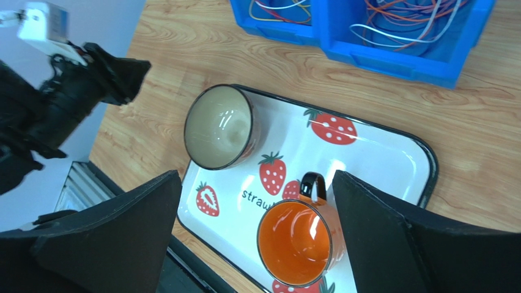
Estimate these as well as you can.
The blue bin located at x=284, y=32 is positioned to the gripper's right.
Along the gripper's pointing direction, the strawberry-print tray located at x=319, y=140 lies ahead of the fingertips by 0.159 meters.
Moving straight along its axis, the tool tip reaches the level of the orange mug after 0.038 meters.
